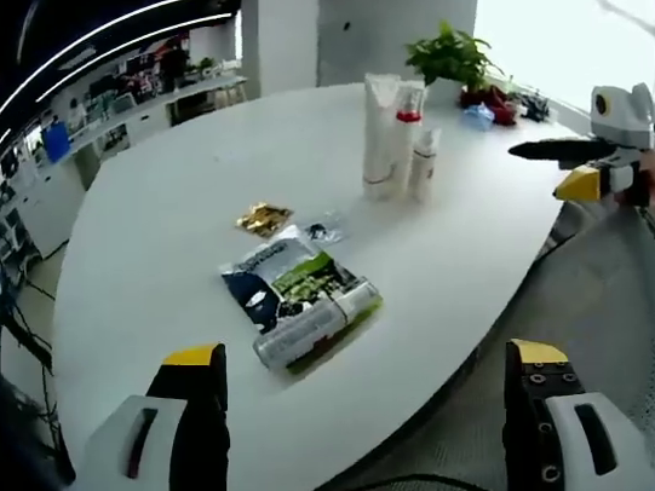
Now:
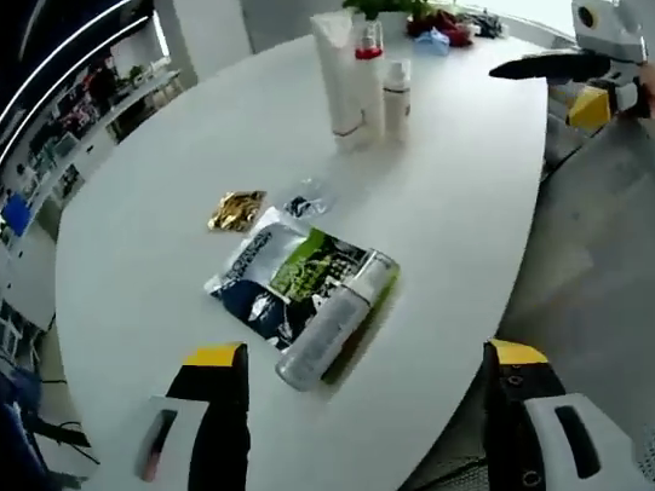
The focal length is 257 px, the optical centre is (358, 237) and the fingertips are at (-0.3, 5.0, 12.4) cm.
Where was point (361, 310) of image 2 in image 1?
[338, 319]
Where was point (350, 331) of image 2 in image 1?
[324, 334]
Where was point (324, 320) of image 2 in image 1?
[305, 319]
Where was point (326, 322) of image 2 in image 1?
[306, 321]
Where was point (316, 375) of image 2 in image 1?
[285, 358]
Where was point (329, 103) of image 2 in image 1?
[365, 152]
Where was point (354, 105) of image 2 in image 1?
[385, 159]
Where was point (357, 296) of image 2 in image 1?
[339, 309]
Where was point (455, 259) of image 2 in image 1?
[434, 306]
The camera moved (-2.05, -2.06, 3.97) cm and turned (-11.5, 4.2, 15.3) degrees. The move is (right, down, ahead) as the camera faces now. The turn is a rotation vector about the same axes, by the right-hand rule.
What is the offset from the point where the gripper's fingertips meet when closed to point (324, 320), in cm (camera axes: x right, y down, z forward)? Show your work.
In image 1: (305, 319)
Lens distortion: small
Without the rotation = (305, 319) rotated by (11.5, -4.2, -15.3) degrees = (304, 279)
Shift in y = 279 - 320 = -41 px
Pixels from centre = 279 - 237 = 42 px
Depth = (focal length · move down - pixels from centre · move ahead) / shift = (257 · (-2.06) - 42 · 3.97) / (-41) = (-529.42 - 166.74) / (-41) = -696.16 / (-41) = 17.0 cm
Right of the camera ≈ -2.4 cm
Down from the camera ≈ 5.8 cm
From the fingertips = (right, down, depth) - fingertips = (-2.4, 5.8, 17.0) - (-0.3, 5.0, 12.4) = (-2.1, 0.8, 4.6) cm
Is that point where the fingertips would close? no
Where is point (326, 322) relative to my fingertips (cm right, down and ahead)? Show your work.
In image 1: (306, 321)
Lens distortion: small
Without the rotation = (306, 321) rotated by (11.5, -4.2, -15.3) degrees = (306, 281)
Shift in y = 281 - 322 = -41 px
Pixels from centre = 281 - 237 = 44 px
Depth = (focal length · move down - pixels from centre · move ahead) / shift = (257 · (-2.06) - 44 · 3.97) / (-41) = (-529.42 - 174.68) / (-41) = -704.1 / (-41) = 17.2 cm
Right of the camera ≈ -2.3 cm
Down from the camera ≈ 6.0 cm
From the fingertips = (right, down, depth) - fingertips = (-2.3, 6.0, 17.2) - (-0.3, 5.0, 12.4) = (-2.0, 1.0, 4.8) cm
Is that point where the fingertips would close? no
